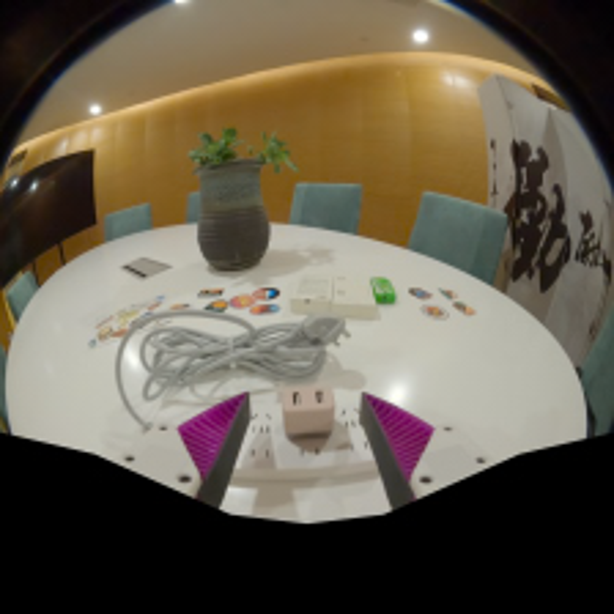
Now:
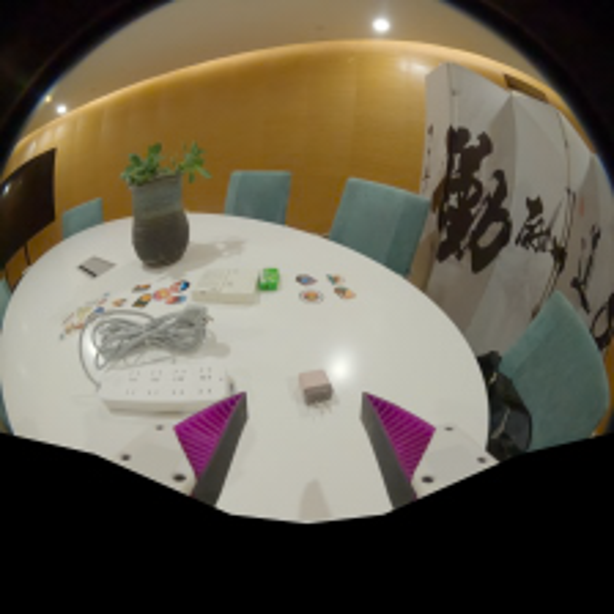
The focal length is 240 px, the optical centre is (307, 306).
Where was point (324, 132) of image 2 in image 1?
[382, 148]
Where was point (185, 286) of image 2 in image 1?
[273, 294]
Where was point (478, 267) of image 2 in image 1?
[545, 285]
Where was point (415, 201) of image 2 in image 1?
[494, 216]
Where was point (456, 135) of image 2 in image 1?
[520, 149]
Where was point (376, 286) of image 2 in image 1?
[489, 302]
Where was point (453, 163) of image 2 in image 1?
[521, 177]
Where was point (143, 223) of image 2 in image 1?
[216, 215]
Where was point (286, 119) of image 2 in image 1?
[342, 134]
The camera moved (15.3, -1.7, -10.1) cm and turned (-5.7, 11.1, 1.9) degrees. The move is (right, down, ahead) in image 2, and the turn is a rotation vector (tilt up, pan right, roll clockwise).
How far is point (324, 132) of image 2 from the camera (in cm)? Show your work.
Match in image 1: (382, 148)
Lens distortion: too large to triangulate
Estimated depth ≈ 201.1 cm
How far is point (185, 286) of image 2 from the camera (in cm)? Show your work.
Match in image 1: (273, 294)
Lens distortion: too large to triangulate
Estimated depth ≈ 56.5 cm
